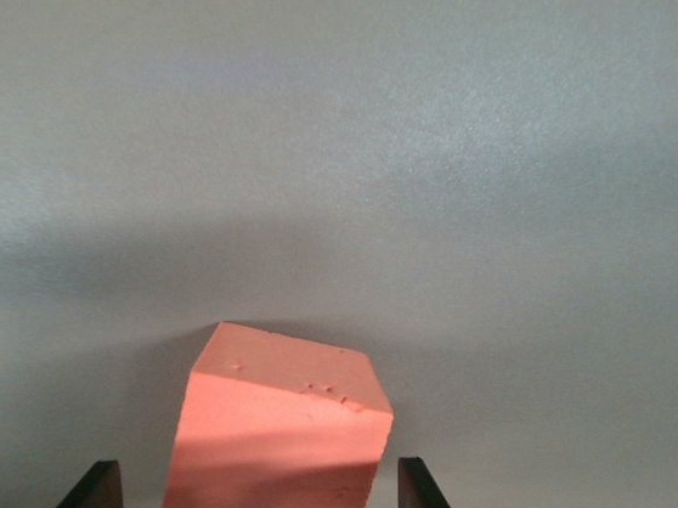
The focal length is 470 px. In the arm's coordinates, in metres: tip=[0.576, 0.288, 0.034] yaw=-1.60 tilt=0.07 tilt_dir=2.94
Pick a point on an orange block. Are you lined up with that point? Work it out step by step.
Orange block: pixel (277, 468)
Spot straight below the gripper: (261, 464)
Gap right in the picture ~ 0.007 m
Gap up in the picture ~ 0.010 m
Picture right, in the arm's axes = (cos(yaw), sin(yaw)) = (cos(-1.60), sin(-1.60)) = (-0.029, -1.000)
Picture up, in the arm's axes = (-sin(yaw), cos(yaw)) = (1.000, -0.029)
Move = gap right * picture right + gap up * picture up = 0.007 * (-0.029, -1.000) + 0.010 * (1.000, -0.029) = (0.010, -0.007) m
Target = tip + move = (0.576, 0.288) + (0.010, -0.007) = (0.586, 0.281) m
Length of the move = sqrt(0.010**2 + (-0.007)**2) = 0.012 m
Lined up (within 0.02 m)? 0.012 < 0.02, so yes
